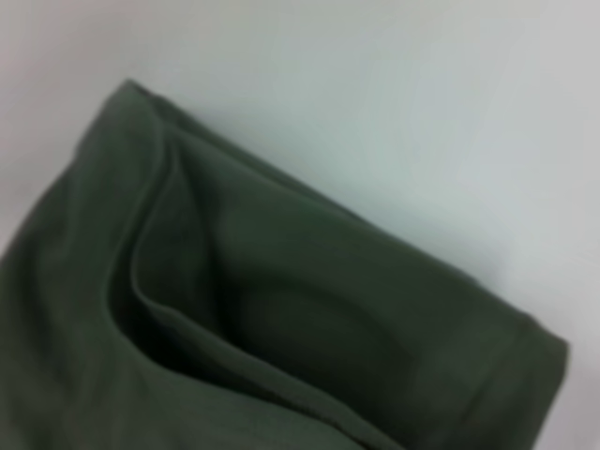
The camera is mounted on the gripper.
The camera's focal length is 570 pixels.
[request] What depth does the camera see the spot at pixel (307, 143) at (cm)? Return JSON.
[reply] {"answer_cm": 33.0}
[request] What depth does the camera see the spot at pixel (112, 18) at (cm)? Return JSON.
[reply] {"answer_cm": 35.7}
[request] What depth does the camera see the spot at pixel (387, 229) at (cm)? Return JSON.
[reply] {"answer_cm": 31.3}
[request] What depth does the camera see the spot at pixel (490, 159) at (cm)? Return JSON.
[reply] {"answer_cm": 31.8}
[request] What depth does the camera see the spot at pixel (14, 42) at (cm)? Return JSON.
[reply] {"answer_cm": 35.6}
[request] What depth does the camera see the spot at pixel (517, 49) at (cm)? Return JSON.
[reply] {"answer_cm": 33.3}
